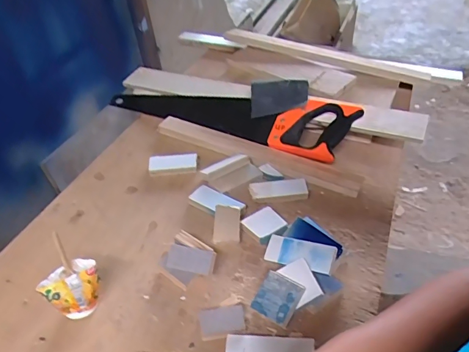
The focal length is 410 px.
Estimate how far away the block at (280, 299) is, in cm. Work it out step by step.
Edge pixels: (288, 278), (266, 318)
True size ≈ 5.7 cm
Size in the image = sqrt((288 - 266)^2 + (318 - 278)^2) = 46 px
Distance from the camera = focal length * true size / size in the image = 410 * 5.7 / 46 = 50.8 cm
